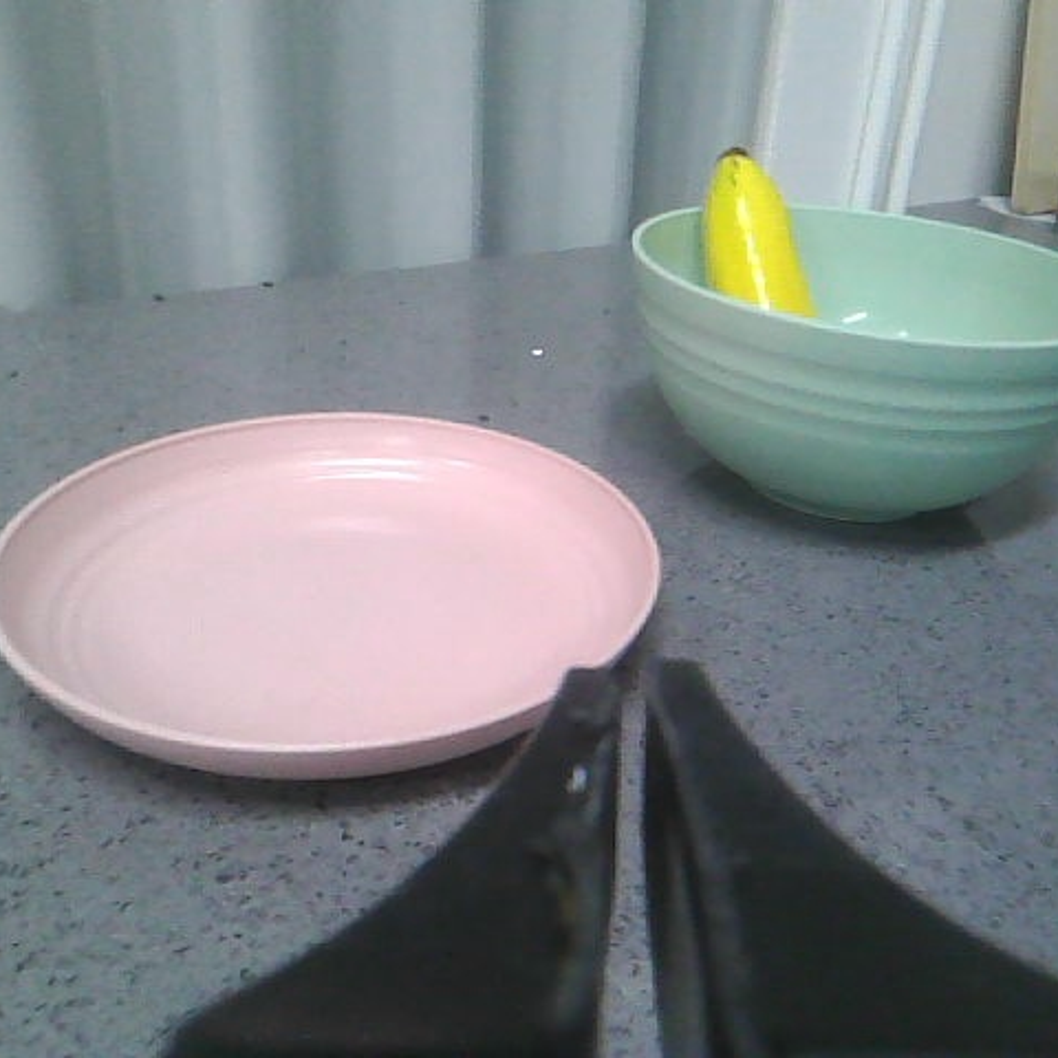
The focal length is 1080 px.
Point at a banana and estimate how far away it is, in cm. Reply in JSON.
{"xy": [748, 236], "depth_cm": 46.2}
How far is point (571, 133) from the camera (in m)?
0.775
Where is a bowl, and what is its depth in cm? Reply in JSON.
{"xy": [959, 347], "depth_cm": 34.6}
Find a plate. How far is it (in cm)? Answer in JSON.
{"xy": [292, 596], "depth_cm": 35.4}
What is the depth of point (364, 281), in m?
0.677
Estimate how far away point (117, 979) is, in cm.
22.8
